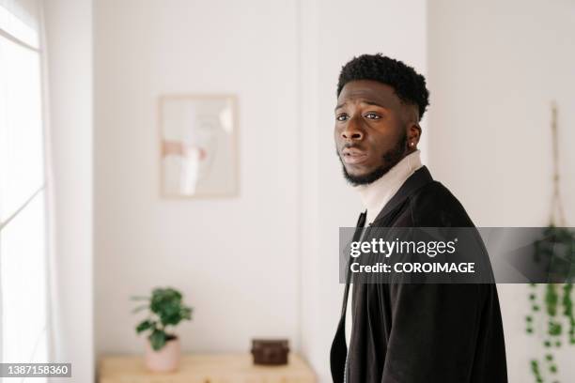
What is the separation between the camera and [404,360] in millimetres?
1301

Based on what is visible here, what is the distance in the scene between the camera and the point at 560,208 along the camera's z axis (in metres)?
3.16

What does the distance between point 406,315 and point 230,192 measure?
6.69 feet

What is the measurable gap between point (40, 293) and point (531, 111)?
2.30 meters

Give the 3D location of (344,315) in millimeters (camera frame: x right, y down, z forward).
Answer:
(140, 307, 1644)

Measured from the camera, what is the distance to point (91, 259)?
111 inches

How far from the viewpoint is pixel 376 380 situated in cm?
143

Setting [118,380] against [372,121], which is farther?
[118,380]

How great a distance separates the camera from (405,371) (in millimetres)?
1298

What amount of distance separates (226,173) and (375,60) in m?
1.76

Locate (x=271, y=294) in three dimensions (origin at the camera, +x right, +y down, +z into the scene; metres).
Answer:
(-0.08, 0.51, 3.29)

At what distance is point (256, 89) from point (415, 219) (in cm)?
201

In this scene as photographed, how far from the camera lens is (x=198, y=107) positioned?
3.24m

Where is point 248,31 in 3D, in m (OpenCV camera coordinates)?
(-0.19, -0.78, 3.26)

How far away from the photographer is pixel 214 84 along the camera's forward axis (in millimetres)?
3254

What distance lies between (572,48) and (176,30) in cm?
190

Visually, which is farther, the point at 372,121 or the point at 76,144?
the point at 76,144

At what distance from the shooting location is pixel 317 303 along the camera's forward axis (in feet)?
9.55

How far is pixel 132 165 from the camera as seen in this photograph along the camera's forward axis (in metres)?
3.22

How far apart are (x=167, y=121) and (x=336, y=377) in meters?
1.86

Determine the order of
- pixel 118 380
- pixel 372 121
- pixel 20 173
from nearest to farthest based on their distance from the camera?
pixel 372 121
pixel 20 173
pixel 118 380

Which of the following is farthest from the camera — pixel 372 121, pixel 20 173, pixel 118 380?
pixel 118 380

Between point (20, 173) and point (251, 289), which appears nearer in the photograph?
point (20, 173)
